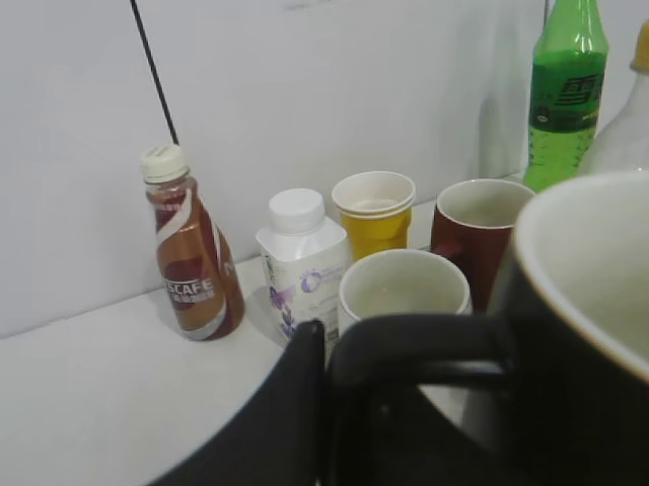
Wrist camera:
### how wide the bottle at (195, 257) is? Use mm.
Looks like 49 mm.

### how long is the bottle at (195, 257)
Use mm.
It's 159 mm long.

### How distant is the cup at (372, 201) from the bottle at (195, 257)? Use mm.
165 mm

